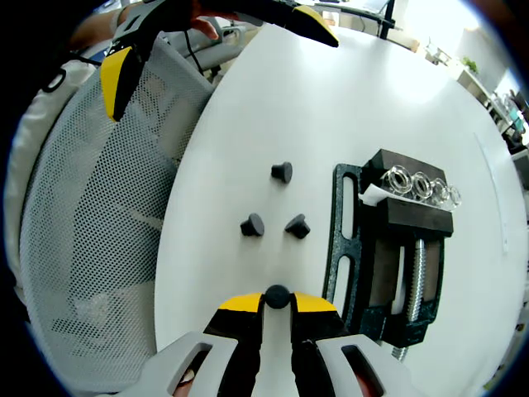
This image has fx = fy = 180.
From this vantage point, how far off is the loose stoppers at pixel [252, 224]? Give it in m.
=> It's about 0.132m away.
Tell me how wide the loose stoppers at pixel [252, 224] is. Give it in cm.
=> Approximately 1.8cm.
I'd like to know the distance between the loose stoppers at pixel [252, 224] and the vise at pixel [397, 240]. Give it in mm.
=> Around 115mm.
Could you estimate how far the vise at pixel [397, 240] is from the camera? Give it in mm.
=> Maybe 110mm.
